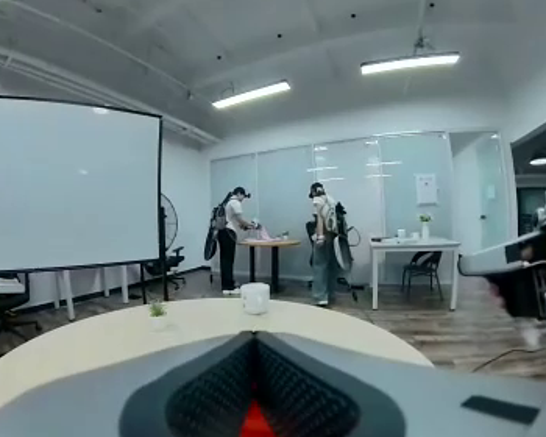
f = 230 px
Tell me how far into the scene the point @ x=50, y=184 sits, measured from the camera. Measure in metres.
0.86

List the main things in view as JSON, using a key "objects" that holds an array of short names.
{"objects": ["people", "tables", "white cup", "small potted plant", "large white screen", "standing fan", "chairs", "ceiling lights", "glass wall panels", "gripper"]}

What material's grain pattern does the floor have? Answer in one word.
Wood

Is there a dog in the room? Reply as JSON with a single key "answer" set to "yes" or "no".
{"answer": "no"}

